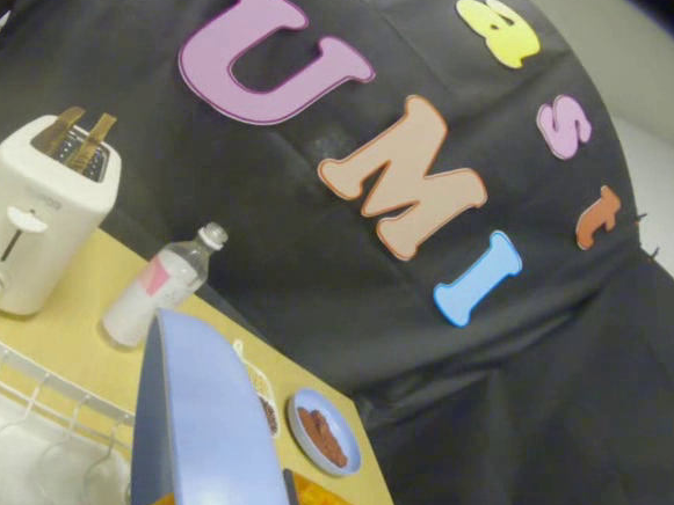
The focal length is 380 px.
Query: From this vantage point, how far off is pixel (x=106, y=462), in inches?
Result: Estimated at 8.7 in.
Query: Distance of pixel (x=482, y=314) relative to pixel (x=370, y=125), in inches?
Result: The distance is about 28.3 in.
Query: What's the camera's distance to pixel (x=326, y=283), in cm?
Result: I'd say 92.9 cm.
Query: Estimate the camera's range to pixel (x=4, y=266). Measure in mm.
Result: The depth is 232 mm.
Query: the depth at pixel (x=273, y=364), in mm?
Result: It's about 725 mm away.
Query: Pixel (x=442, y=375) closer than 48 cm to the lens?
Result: No.
